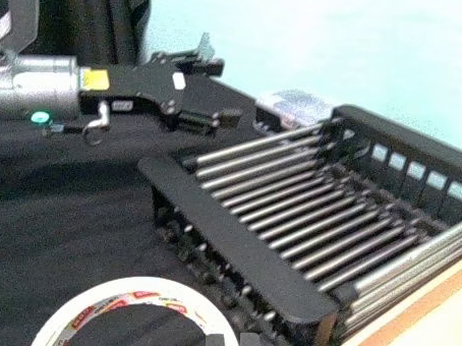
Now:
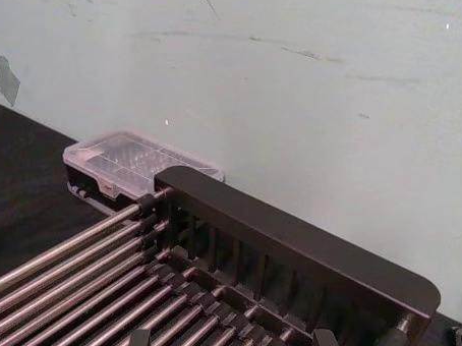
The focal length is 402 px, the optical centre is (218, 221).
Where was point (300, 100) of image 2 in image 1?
[450, 63]
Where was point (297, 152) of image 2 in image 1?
[441, 104]
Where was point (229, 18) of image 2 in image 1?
[404, 2]
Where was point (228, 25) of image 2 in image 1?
[402, 8]
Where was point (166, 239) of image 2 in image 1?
[330, 156]
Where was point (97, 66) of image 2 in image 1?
[285, 39]
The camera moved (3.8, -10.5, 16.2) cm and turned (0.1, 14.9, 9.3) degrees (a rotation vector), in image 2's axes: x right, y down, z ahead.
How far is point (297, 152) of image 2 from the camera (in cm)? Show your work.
Same point in image 1: (441, 104)
Lens distortion: small
Corrected for the turn = (441, 104) rotated by (-0.1, -14.9, -9.3) degrees = (301, 92)
Shift in y = 92 - 152 = -60 px
Pixels from centre = 92 - 221 = -129 px
Depth = (focal length × move down - pixels from centre × move ahead) / shift = (402 × (-10.5) - (-129) × 16.2) / (-60) = (-4221 - (-2089.8)) / (-60) = -2131.2 / (-60) = 35.5 cm
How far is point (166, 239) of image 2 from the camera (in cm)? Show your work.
Same point in image 1: (330, 156)
Lens distortion: small
Corrected for the turn = (330, 156) rotated by (-0.1, -14.9, -9.3) degrees = (212, 151)
Shift in y = 151 - 239 = -88 px
Pixels from centre = 151 - 221 = -70 px
Depth = (focal length × move down - pixels from centre × move ahead) / shift = (402 × (-10.5) - (-70) × 16.2) / (-88) = (-4221 - (-1134)) / (-88) = -3087 / (-88) = 35.1 cm
